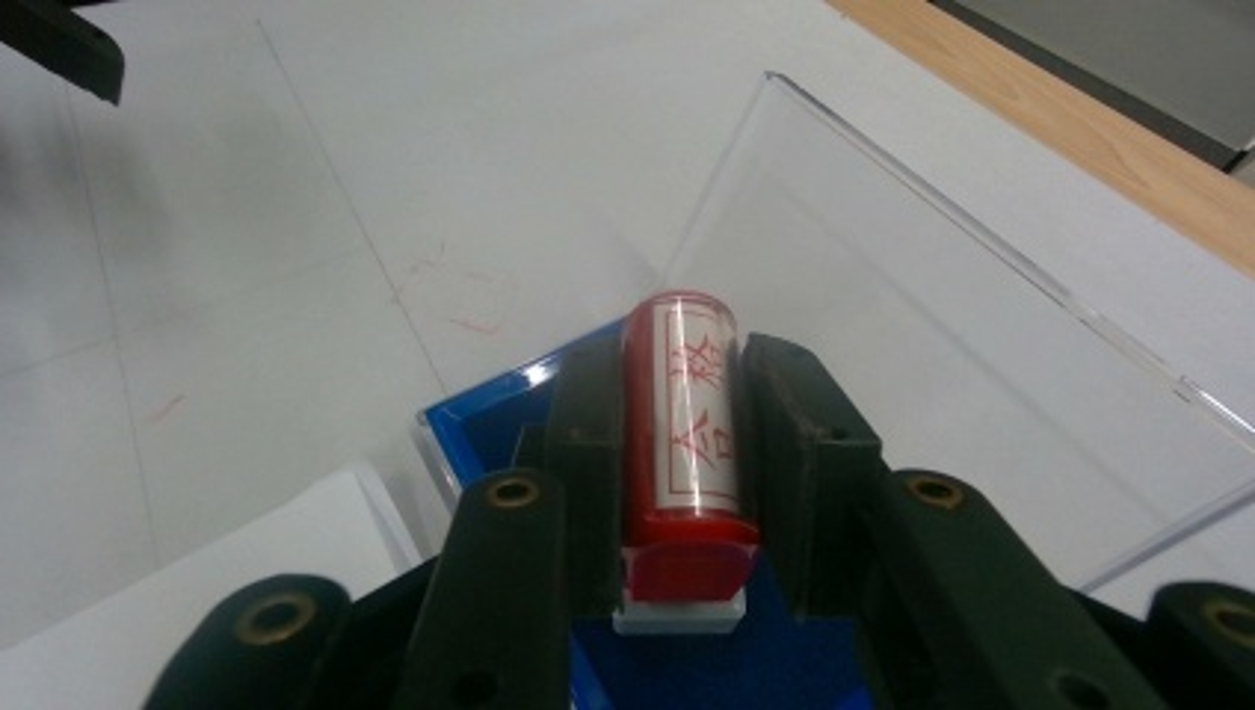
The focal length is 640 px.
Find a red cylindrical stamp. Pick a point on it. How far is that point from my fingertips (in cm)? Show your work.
Where the fingertips would meet: at (676, 403), depth ≈ 11.2 cm
Red cylindrical stamp: at (691, 533), depth ≈ 8.2 cm
Ahead = object depth − fingertip depth = 8.2 − 11.2 = -3.0 cm
Right of the fingertips ≈ -0.1 cm
Down from the fingertips ≈ 1.5 cm
Total distance = √(ahead² + right² + down²) = √((-3.0)² + (-0.1)² + 1.5²) = 3.4 cm
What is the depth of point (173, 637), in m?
0.161
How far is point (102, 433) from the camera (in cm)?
20.3
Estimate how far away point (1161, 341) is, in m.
0.239
